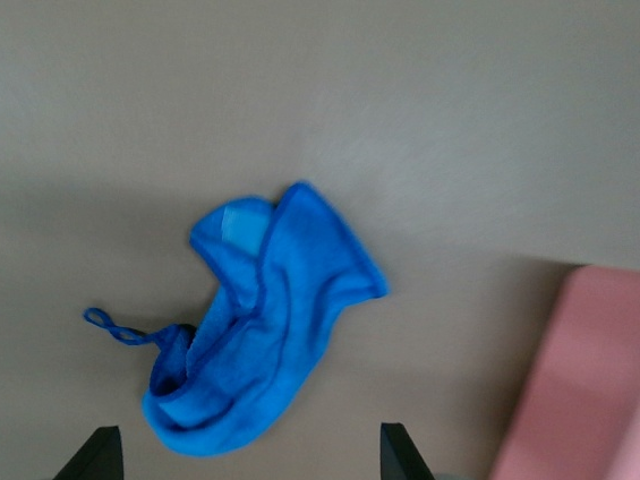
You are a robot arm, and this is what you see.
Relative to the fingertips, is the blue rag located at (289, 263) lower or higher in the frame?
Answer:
Higher.
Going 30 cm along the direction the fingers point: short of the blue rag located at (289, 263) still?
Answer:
No.
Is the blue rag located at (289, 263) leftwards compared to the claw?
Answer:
No.
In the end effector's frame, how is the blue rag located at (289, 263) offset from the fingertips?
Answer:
1.8 cm right / 5.3 cm up / 12.1 cm forward.
